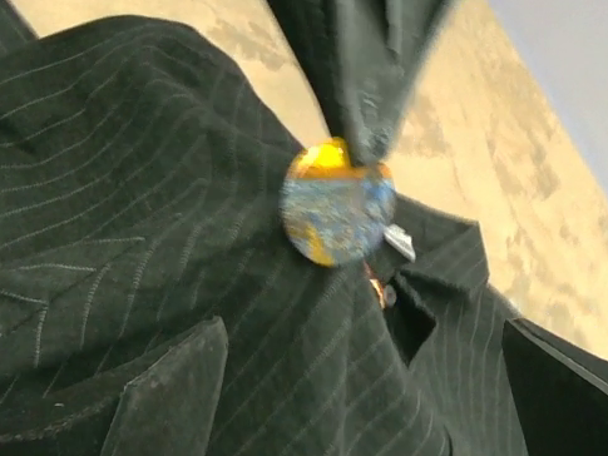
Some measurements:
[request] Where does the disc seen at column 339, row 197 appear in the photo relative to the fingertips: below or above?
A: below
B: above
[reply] B
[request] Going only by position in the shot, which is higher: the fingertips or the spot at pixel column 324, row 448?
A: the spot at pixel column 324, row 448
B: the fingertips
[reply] B
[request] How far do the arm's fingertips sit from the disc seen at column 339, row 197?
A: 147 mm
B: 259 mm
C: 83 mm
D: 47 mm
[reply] D
